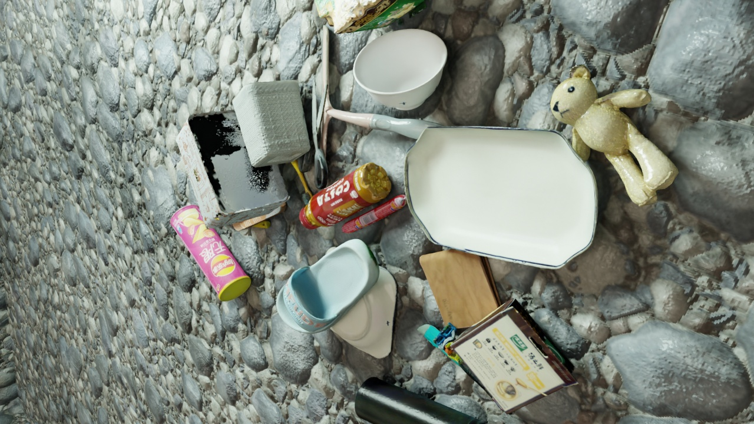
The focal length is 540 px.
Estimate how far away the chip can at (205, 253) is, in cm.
110.9
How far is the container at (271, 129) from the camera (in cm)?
85.9
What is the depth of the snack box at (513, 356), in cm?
67.2
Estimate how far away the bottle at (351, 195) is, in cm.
82.9
